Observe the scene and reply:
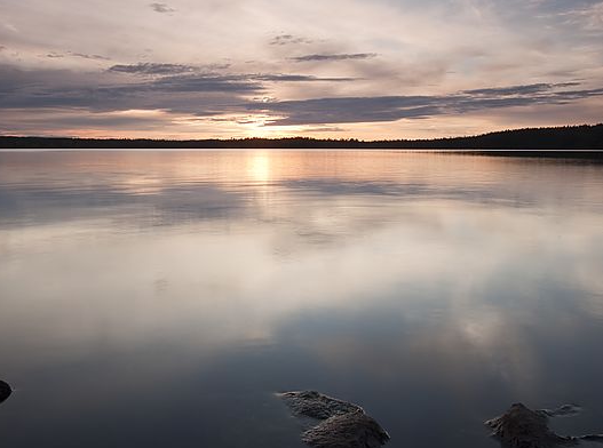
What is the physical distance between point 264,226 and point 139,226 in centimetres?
624

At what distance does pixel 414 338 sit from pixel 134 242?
537 inches

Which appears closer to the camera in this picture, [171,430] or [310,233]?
[171,430]

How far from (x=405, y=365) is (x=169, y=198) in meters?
32.8

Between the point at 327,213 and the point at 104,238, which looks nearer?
the point at 104,238

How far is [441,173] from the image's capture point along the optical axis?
7851 cm

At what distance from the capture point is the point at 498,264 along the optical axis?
19.0 metres

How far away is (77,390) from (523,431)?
260 inches

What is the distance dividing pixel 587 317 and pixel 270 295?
755 centimetres

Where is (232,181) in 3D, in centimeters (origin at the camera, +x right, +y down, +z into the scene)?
(-830, -507, 6288)

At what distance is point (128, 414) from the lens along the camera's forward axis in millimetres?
7687

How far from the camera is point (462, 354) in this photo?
10.7 metres

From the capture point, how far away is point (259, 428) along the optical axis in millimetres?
7507

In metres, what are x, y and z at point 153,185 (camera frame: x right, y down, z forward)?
(-14.89, -3.83, 52.18)

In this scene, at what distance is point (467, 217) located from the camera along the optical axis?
101 ft

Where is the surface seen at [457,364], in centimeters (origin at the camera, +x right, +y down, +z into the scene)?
(279, 257, 1019)

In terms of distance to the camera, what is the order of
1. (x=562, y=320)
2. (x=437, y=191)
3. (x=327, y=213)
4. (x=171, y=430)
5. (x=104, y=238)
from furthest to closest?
1. (x=437, y=191)
2. (x=327, y=213)
3. (x=104, y=238)
4. (x=562, y=320)
5. (x=171, y=430)

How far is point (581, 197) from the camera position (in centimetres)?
4288

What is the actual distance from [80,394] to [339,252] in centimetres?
1303

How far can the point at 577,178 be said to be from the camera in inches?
2485

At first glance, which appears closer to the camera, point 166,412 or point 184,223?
point 166,412

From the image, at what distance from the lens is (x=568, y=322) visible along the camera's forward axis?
12961mm

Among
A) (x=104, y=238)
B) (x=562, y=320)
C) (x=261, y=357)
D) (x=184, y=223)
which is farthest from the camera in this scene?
(x=184, y=223)
